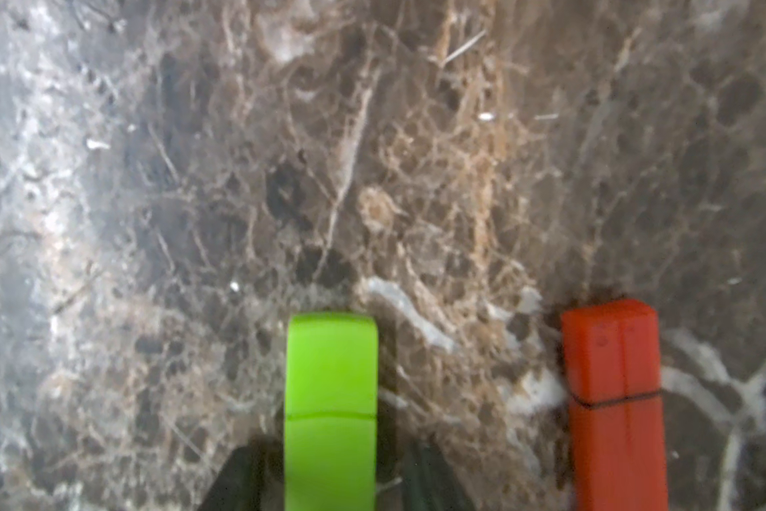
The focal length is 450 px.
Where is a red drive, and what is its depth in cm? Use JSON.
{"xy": [609, 335], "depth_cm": 8.9}
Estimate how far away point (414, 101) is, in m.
0.09
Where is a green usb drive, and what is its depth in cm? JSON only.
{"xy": [329, 407], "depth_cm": 8.8}
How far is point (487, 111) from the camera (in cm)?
9.1
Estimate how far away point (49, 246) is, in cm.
9.0
